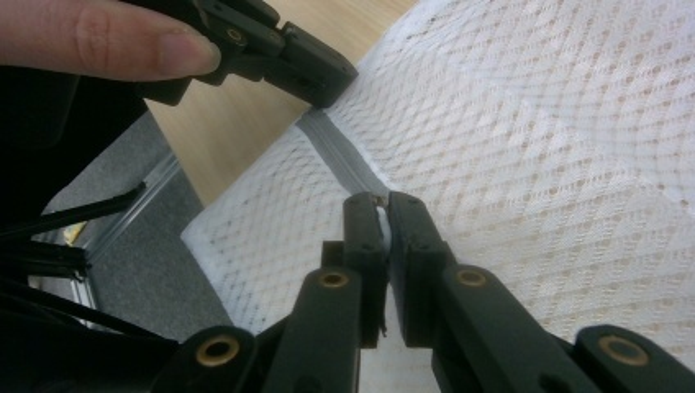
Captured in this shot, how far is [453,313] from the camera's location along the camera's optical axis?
63 mm

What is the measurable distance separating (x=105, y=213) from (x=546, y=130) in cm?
127.8

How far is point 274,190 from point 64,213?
116.0cm

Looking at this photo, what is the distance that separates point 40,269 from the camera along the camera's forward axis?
1029 mm

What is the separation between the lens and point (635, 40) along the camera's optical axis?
0.13m

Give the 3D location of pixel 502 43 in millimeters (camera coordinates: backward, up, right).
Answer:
(-156, 67, 68)

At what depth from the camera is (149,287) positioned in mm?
1034

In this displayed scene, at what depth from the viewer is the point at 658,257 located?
114mm

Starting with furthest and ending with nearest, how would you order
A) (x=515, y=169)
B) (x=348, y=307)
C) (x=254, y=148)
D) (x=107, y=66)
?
(x=254, y=148) > (x=515, y=169) > (x=107, y=66) > (x=348, y=307)

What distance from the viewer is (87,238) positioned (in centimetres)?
117.4

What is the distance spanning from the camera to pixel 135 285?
3.474 ft

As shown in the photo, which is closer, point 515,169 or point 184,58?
point 184,58

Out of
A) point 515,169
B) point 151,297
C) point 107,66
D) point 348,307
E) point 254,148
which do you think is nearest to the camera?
point 348,307

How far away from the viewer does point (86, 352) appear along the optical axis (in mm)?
261

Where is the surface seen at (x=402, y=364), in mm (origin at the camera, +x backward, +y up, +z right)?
(-137, -65, 21)

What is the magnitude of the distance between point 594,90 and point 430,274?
0.372 feet

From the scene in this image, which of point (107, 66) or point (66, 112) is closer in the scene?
point (107, 66)

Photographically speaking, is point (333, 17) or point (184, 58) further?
point (333, 17)

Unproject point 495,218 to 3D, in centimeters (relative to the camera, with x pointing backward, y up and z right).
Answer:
(-13.7, -0.9, 5.7)

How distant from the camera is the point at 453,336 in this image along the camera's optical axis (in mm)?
66

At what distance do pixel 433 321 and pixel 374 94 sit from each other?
12.5 centimetres

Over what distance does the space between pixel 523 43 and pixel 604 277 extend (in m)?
0.10

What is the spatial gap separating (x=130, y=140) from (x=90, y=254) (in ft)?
1.37
